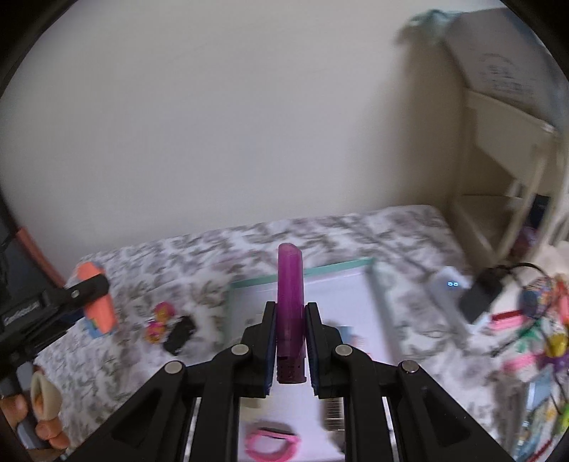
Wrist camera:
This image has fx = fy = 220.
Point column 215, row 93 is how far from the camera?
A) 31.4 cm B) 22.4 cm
A
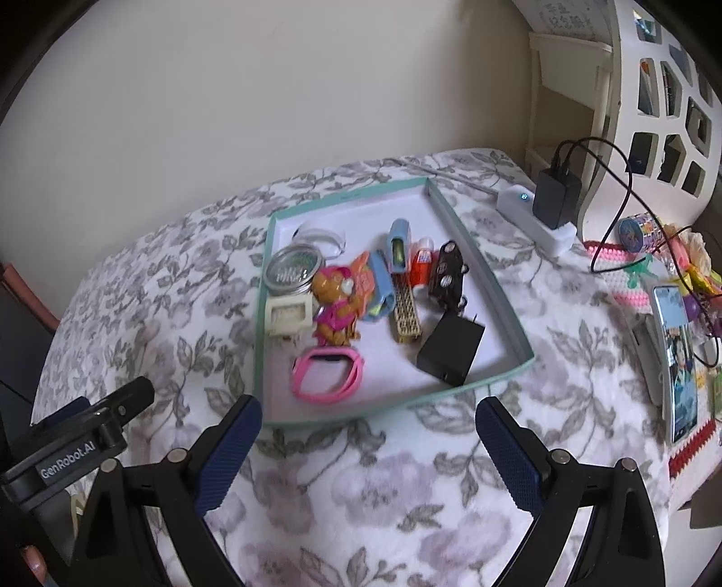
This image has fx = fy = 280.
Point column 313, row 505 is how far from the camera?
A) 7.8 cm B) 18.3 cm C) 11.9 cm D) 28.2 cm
B
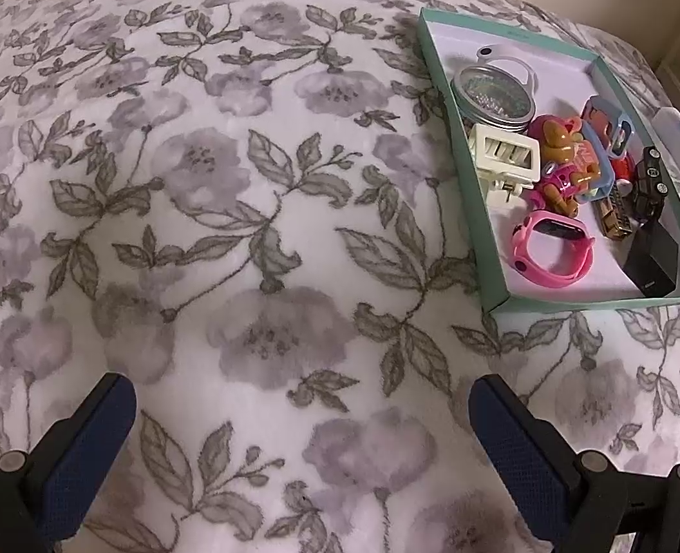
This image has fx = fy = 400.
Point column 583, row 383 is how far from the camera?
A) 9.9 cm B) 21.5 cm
B
